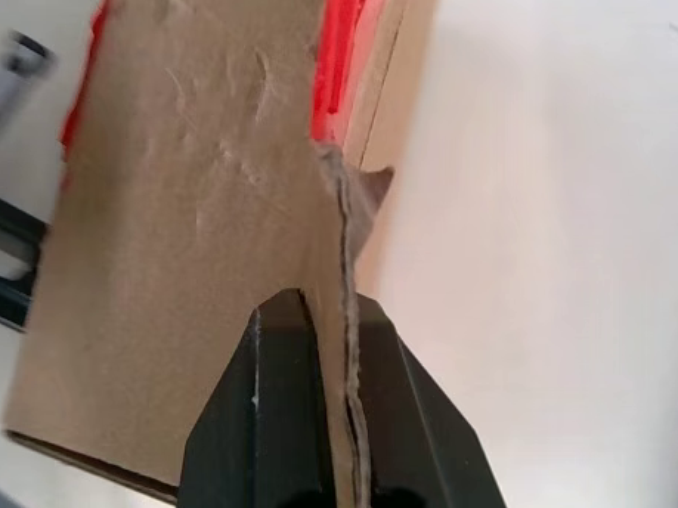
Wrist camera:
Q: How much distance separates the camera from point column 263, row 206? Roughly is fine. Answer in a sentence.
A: Seen from the camera, point column 263, row 206 lies at a depth of 4 in.
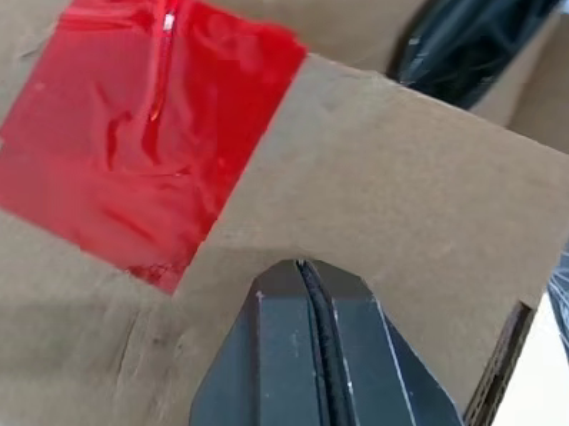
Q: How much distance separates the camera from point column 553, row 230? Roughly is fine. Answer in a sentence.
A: Seen from the camera, point column 553, row 230 lies at a depth of 4 in.
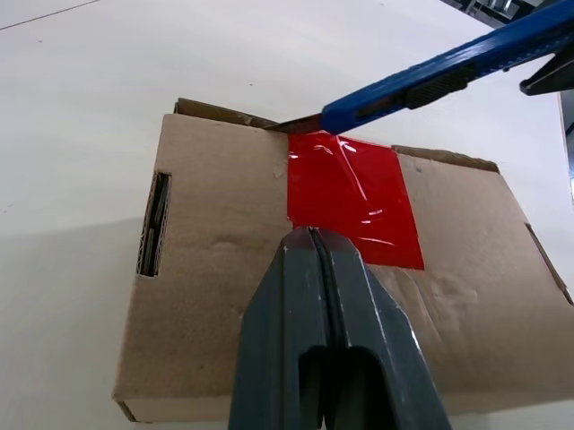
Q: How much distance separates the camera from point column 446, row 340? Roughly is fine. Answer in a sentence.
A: Seen from the camera, point column 446, row 340 lies at a depth of 4 in.
